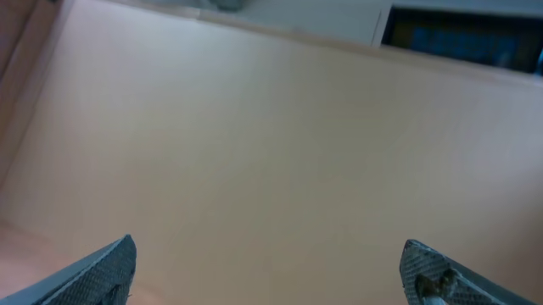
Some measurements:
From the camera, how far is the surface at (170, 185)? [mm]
That's 727 millimetres.
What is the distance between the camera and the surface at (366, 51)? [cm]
I'd say 67.5 centimetres.
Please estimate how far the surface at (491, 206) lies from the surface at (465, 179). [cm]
7.2 centimetres or so.
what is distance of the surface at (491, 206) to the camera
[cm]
I'd estimate 56.8 centimetres.
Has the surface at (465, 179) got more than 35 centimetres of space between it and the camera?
yes
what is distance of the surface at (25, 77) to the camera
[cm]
The depth is 83.3 centimetres.
